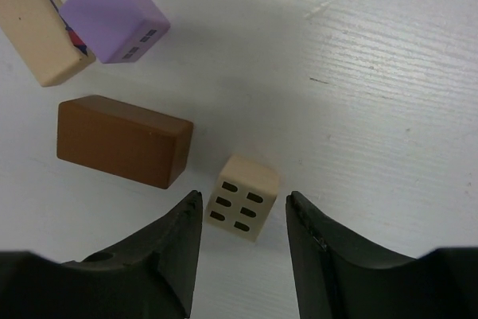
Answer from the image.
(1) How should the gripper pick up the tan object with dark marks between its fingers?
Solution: Center the fingers on its opposite sides, close them gently until they hold it firmly, then lift it straight up.
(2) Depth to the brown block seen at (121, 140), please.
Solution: 148mm
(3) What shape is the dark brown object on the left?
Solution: A rectangular block
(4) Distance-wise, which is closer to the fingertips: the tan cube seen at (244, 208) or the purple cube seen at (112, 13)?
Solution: the tan cube
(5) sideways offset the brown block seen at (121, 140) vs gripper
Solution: left by 58mm
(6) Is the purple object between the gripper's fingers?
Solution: No, the purple object is near the top left, away from the fingers.
